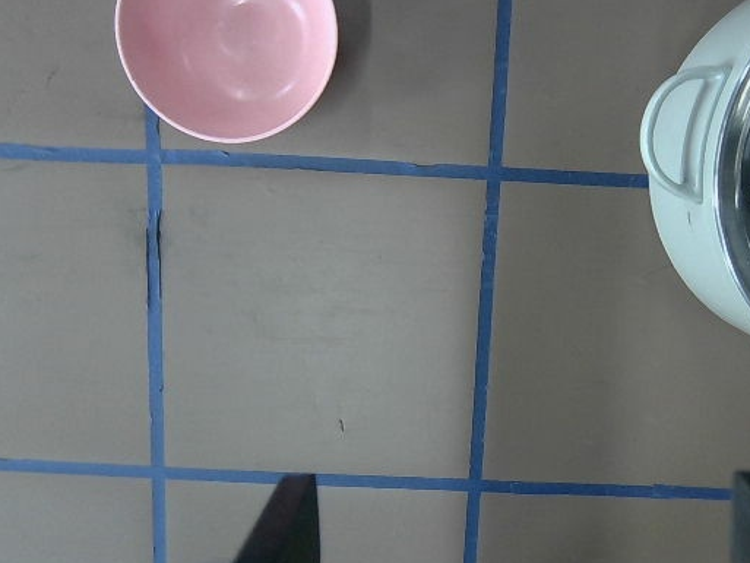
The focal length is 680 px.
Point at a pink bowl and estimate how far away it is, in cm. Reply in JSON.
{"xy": [224, 8], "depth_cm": 45.3}
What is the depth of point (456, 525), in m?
0.523
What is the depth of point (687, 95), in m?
0.382
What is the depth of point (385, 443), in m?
0.512
